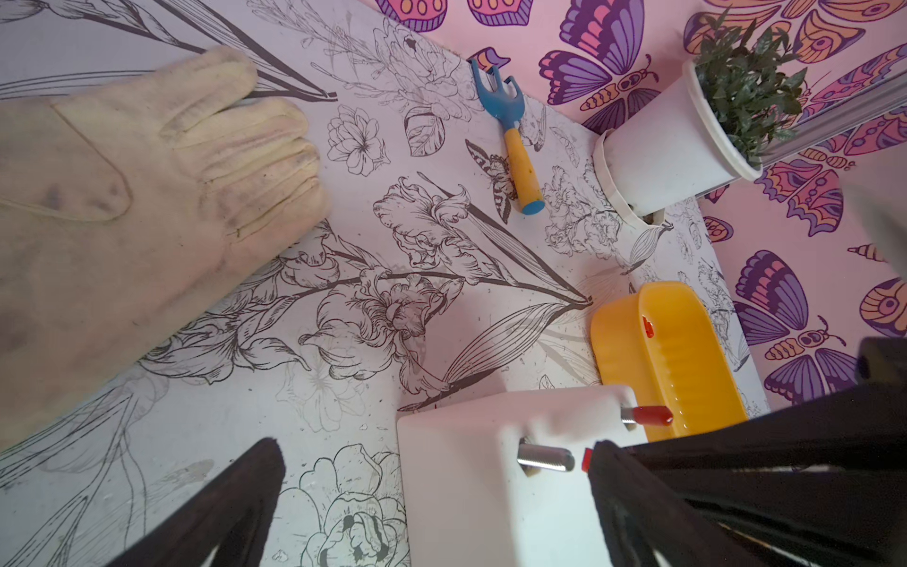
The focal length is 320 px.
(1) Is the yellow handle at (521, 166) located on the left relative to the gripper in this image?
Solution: No
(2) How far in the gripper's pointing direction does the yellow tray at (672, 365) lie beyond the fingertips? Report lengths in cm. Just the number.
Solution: 25
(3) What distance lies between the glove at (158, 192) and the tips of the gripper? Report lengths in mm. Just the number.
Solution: 208
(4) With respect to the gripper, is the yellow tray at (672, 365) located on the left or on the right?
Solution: right
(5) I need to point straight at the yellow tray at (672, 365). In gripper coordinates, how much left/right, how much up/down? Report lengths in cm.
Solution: 30 right / 19 down
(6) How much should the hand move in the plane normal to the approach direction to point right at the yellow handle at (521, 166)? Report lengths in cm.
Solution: 9 right / 3 up
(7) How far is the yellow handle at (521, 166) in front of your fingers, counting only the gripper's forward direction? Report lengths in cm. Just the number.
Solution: 31
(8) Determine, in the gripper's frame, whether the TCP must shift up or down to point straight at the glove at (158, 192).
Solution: up
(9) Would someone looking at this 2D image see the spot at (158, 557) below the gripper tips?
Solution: Yes
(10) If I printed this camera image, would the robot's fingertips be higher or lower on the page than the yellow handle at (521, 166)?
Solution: Lower
